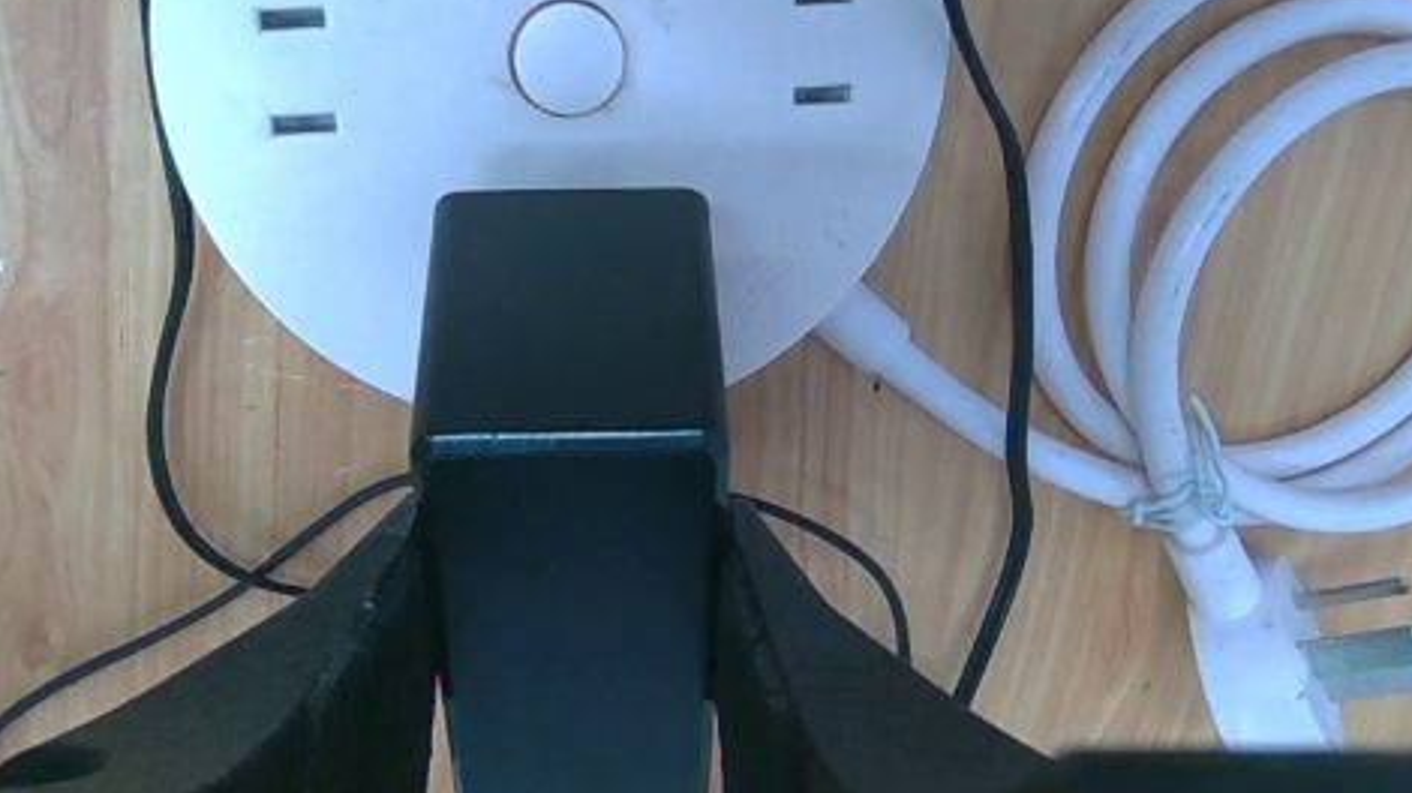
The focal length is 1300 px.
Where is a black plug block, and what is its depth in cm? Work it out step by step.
Location: (566, 503)
Edge pixels: (419, 527), (722, 527)
Apparent size = 722 − 419 = 303 px
Actual size ≈ 2.9 cm
Depth = focal length × actual size ÷ apparent size = 1300 × 2.9 ÷ 303 = 12.4 cm
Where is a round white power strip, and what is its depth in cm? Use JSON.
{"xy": [545, 34], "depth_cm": 16.0}
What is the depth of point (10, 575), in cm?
20.3
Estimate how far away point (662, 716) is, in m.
0.139
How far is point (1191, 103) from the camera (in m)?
0.203
